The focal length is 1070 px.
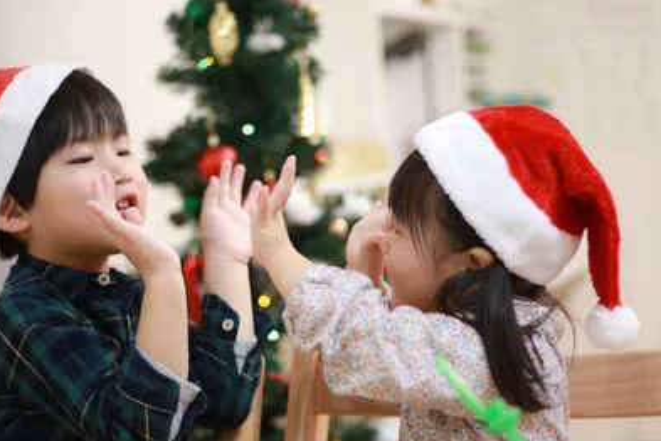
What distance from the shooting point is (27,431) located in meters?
1.17

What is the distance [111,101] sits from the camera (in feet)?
4.28

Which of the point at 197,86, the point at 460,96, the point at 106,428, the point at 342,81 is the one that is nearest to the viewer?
the point at 106,428

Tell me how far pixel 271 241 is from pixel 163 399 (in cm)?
21

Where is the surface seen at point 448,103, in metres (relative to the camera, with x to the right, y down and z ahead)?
(0.46, -0.46, 4.25)

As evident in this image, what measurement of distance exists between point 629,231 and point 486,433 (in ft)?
11.0

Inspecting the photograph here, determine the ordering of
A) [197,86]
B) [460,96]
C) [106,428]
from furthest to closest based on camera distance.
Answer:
[460,96] → [197,86] → [106,428]

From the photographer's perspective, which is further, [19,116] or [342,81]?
[342,81]

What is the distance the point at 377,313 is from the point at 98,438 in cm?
31

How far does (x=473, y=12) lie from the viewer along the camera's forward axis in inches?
179

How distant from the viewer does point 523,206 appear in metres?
1.11

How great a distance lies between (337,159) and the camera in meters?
3.45

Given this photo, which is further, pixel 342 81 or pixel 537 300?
pixel 342 81

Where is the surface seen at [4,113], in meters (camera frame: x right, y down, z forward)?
(-0.38, -0.12, 1.22)

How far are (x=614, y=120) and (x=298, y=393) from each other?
3.43 meters

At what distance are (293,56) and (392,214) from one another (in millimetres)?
921

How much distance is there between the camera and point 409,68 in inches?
170

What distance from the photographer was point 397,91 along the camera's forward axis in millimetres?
4262

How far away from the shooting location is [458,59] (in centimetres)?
427

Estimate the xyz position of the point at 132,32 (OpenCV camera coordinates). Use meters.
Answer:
(-0.47, -0.44, 2.52)

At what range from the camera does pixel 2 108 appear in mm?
1224

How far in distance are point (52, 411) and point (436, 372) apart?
0.40 metres

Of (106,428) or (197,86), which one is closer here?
(106,428)
